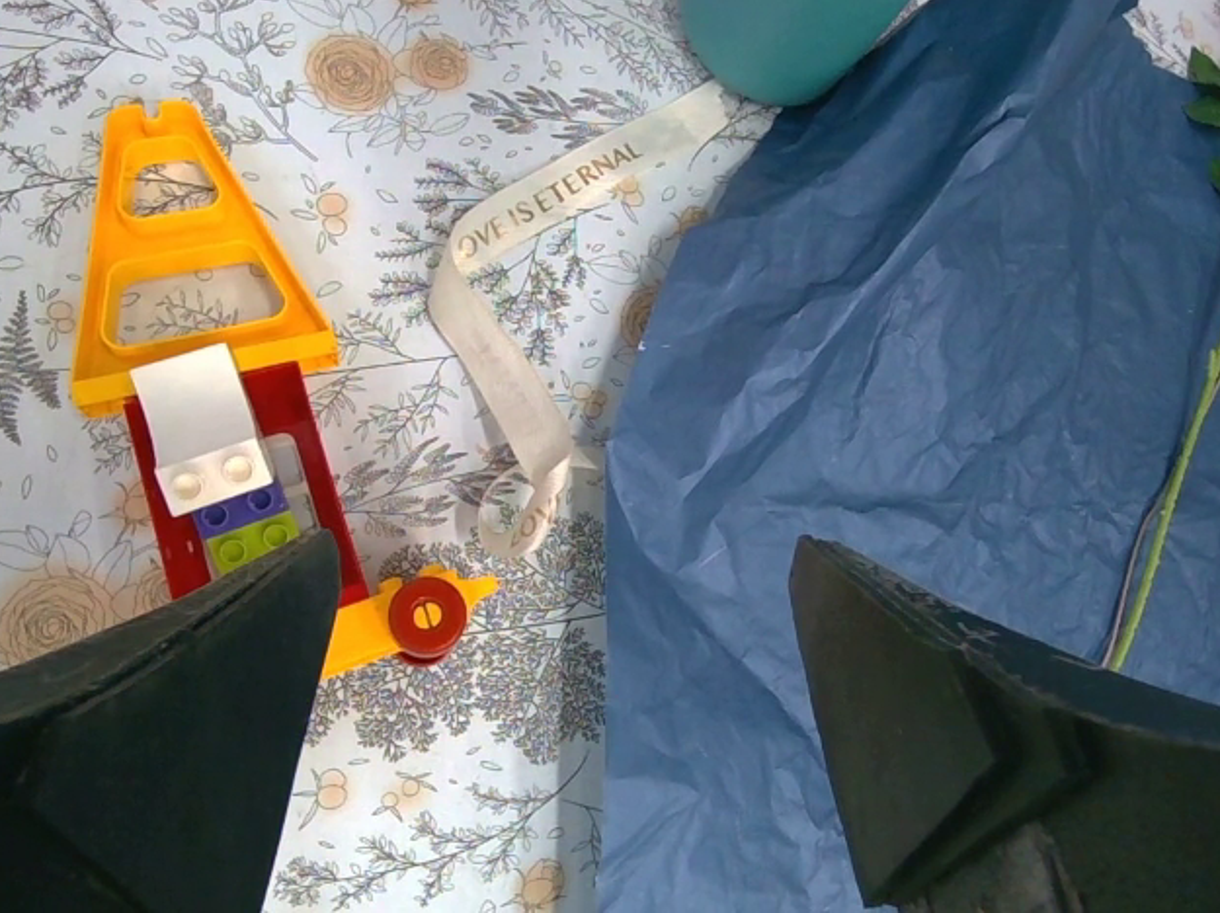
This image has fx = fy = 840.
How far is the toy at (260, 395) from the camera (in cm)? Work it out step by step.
True size ≈ 8.4 cm
Edge pixels: (139, 472), (335, 348)
Apparent size = √((335 - 139)² + (472 - 348)²) = 232 px
Depth = focal length · true size / apparent size = 840 · 8.4 / 232 = 30.4 cm
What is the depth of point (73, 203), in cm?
33.9
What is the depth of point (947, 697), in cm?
8.8
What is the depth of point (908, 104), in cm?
36.7
